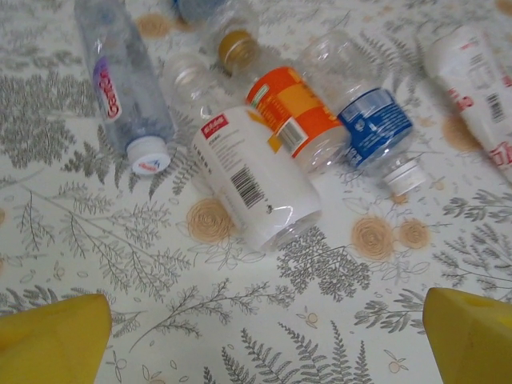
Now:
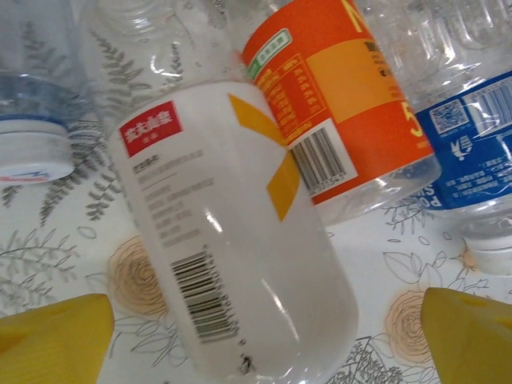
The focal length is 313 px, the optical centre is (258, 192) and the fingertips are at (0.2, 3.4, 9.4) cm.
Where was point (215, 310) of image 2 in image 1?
[252, 190]
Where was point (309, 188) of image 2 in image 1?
[289, 151]
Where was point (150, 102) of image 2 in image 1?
[211, 118]
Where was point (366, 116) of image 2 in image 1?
[306, 113]
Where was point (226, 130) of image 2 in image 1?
[246, 122]
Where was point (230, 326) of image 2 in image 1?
[260, 195]
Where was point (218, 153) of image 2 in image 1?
[245, 129]
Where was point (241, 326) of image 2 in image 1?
[265, 193]
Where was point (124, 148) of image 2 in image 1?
[203, 136]
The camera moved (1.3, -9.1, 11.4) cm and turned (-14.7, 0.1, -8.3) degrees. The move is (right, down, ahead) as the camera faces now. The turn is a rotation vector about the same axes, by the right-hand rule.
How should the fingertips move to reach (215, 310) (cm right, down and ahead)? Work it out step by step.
Match in image 1: (252, 190)
Lens distortion: small
With the camera's turn undone = (252, 190) rotated by (14.7, -0.1, 8.3) degrees = (258, 107)
Disparity in y = 107 - 310 = -203 px
Pixels from centre = 107 - 192 = -85 px
Depth = (focal length × move down - pixels from centre × move ahead) / disparity = (313 × (-9.1) - (-85) × 11.4) / (-203) = (-2848.3 - (-969)) / (-203) = -1879.3 / (-203) = 9.3 cm
Right of the camera = (x - centre x) × depth / focal length = (215 - 258) × 9.3 / 313 = -1.3 cm
Down from the camera = (y - centre y) × depth / focal length = (310 - 192) × 9.3 / 313 = 3.5 cm
Offset = (right, down, depth) - fingertips = (-1.3, 3.5, 9.3) - (0.2, 3.4, 9.4) = (-1.5, 0.1, -0.1) cm
Between the fingers? yes
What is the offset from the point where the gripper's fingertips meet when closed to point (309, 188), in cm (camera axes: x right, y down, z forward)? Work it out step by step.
Match in image 1: (289, 151)
Lens distortion: small
With the camera's turn undone = (289, 151) rotated by (14.7, -0.1, 8.3) degrees = (303, 70)
Disparity in y = 70 - 188 = -118 px
Pixels from centre = 70 - 192 = -122 px
Depth = (focal length × move down - pixels from centre × move ahead) / disparity = (313 × (-9.1) - (-122) × 11.4) / (-118) = (-2848.3 - (-1390.8)) / (-118) = -1457.5 / (-118) = 12.4 cm
Right of the camera = (x - centre x) × depth / focal length = (309 - 258) × 12.4 / 313 = 2.0 cm
Down from the camera = (y - centre y) × depth / focal length = (188 - 192) × 12.4 / 313 = -0.2 cm
Offset = (right, down, depth) - fingertips = (2.0, -0.2, 12.4) - (0.2, 3.4, 9.4) = (1.8, -3.6, 3.0) cm
Between the fingers? no
